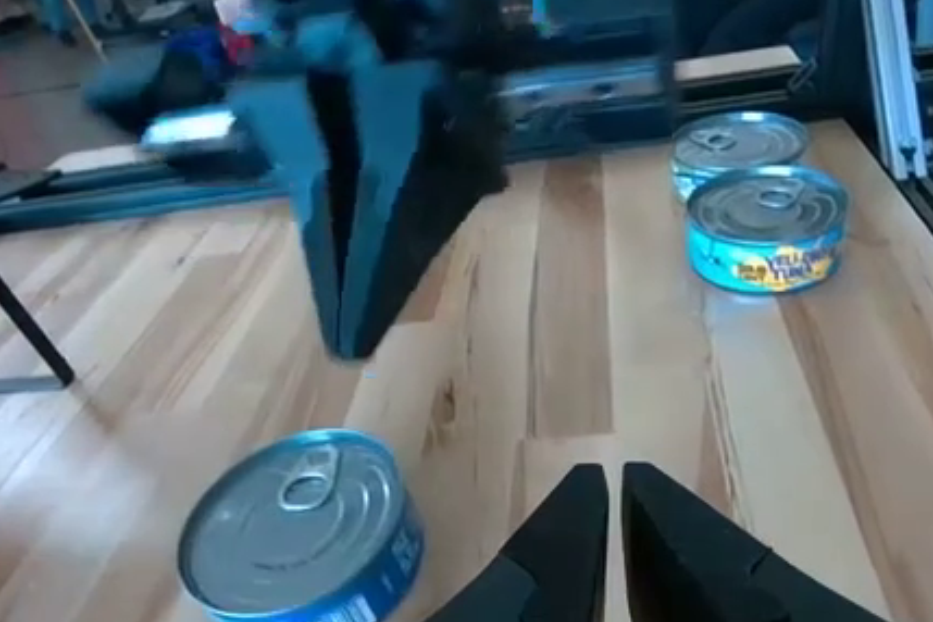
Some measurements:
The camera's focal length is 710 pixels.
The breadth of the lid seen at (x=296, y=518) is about 0.080 m.
